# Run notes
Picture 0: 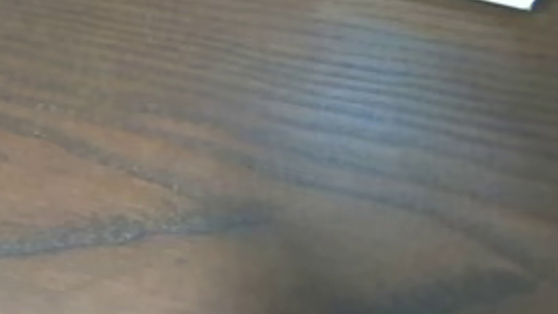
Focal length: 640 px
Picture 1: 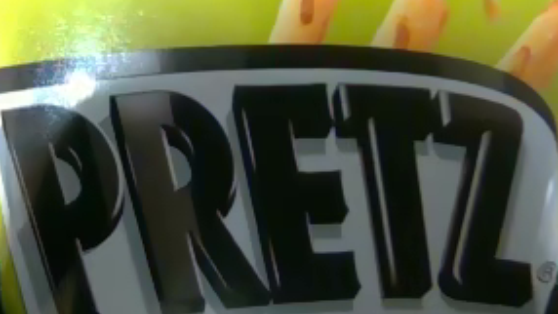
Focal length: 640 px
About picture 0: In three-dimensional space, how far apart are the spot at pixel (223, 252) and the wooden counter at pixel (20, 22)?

4.7 inches

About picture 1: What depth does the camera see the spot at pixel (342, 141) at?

2.7 inches

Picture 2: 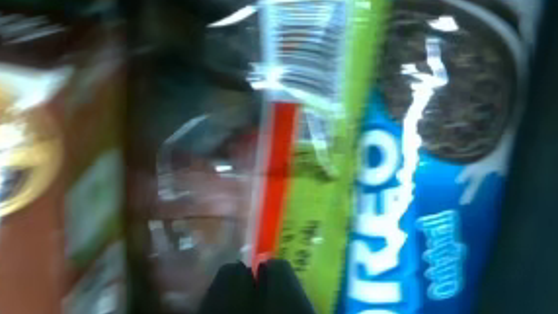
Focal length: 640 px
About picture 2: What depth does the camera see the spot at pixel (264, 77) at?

6.8 inches

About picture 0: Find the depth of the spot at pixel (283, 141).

8.2 inches

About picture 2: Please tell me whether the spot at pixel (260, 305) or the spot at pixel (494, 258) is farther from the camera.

the spot at pixel (494, 258)

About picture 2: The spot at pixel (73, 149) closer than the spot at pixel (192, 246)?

yes

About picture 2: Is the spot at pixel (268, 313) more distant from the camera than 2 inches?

yes

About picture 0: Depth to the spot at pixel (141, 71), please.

8.7 inches

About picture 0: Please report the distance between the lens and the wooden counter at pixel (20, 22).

9.0 inches

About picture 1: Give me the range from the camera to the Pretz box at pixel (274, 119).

2.7 inches

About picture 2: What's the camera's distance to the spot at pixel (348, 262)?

7.4 inches

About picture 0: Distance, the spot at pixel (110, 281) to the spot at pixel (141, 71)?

2.9 inches

